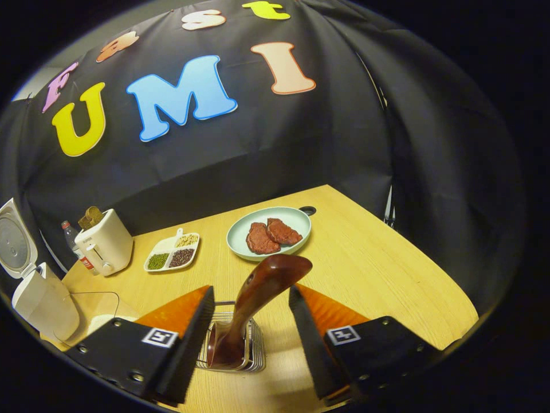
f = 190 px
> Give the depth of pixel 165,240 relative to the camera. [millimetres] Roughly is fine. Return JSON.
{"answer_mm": 476}
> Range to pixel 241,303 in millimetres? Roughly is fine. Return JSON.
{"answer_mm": 106}
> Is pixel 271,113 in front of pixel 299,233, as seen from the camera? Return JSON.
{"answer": false}
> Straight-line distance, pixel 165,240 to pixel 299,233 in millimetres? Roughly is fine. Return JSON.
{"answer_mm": 393}
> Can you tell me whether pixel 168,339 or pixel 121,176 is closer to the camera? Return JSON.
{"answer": "pixel 168,339"}
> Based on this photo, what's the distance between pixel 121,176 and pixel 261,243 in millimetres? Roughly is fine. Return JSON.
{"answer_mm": 544}
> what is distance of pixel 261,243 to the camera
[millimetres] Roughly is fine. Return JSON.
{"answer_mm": 371}
